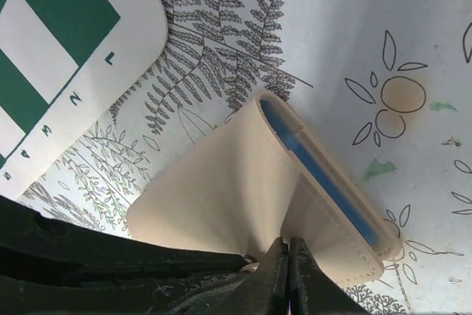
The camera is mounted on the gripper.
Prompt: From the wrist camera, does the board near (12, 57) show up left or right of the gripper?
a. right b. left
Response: b.

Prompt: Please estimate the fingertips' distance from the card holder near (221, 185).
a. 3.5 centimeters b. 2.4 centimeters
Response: a.

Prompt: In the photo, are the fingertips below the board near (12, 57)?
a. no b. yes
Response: b.

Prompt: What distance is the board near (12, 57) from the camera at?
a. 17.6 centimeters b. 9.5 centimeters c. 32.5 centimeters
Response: a.

